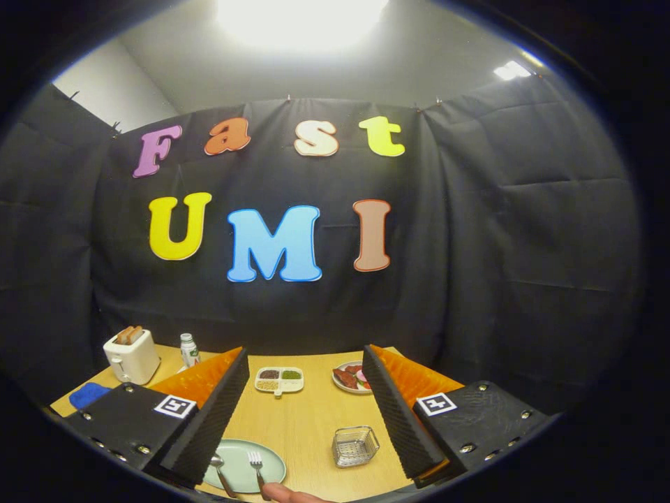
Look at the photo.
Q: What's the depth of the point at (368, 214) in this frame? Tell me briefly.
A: The camera depth at the point at (368, 214) is 87.5 centimeters.
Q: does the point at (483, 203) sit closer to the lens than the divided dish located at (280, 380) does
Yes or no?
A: No
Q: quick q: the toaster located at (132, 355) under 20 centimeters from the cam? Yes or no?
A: No
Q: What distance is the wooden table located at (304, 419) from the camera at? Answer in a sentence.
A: From where the picture was taken, the wooden table located at (304, 419) is about 42.9 centimeters away.
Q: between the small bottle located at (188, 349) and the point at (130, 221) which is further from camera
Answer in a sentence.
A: Of the small bottle located at (188, 349) and the point at (130, 221), the camera is farther from the point at (130, 221).
